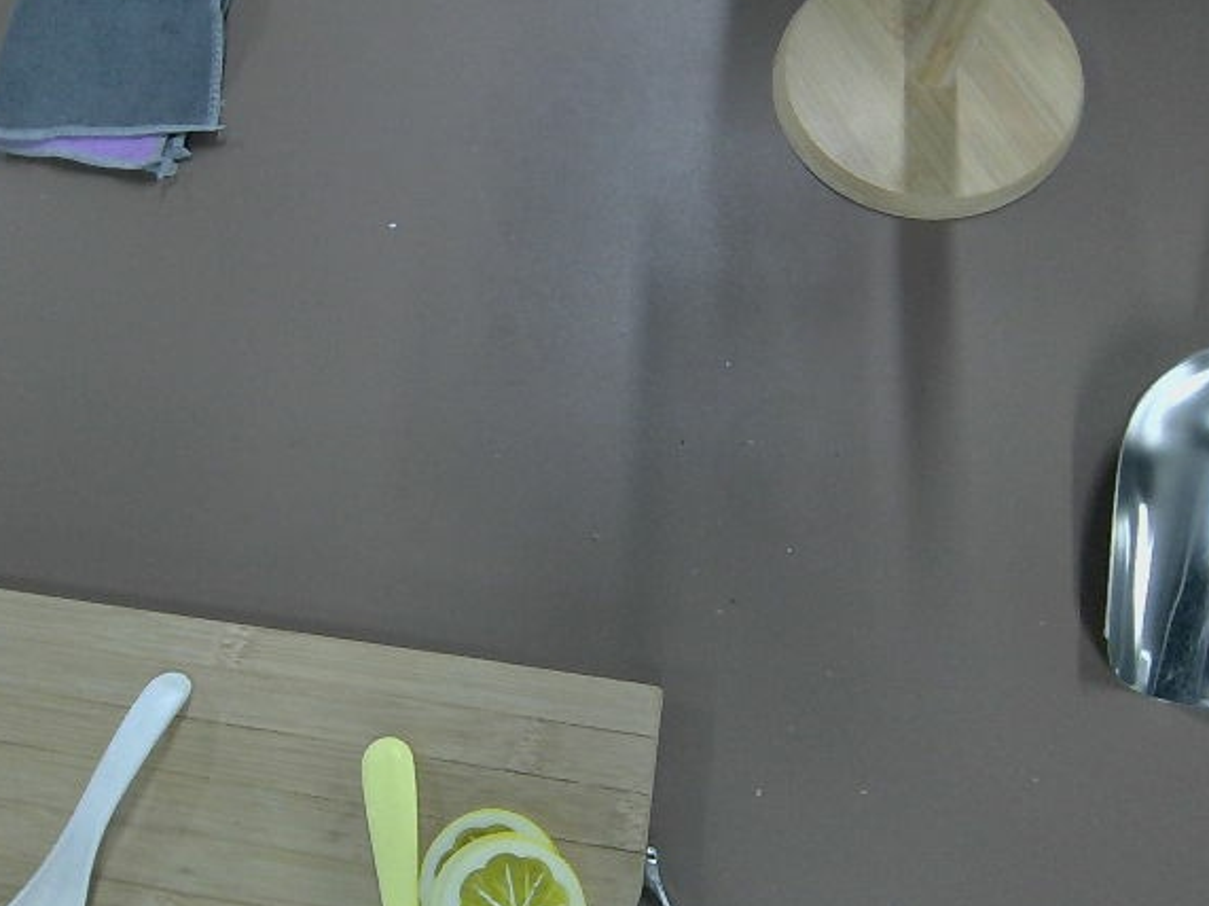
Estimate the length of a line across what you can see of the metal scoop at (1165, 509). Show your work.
Actual span ≈ 13.3 cm
Endpoints: (1165, 375), (1165, 699)
Apparent span = 699 - 375 = 324 px
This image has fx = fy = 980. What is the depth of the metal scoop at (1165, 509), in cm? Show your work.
Depth = focal length × actual span / apparent span = 980 × 13.3 / 324 = 40.2 cm
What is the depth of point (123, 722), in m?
0.405
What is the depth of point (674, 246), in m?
0.482
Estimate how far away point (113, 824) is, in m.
0.407
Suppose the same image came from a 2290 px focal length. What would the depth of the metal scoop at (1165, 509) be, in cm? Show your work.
Depth = focal length × actual span / apparent span = 2290 × 13.3 / 324 = 94.0 cm
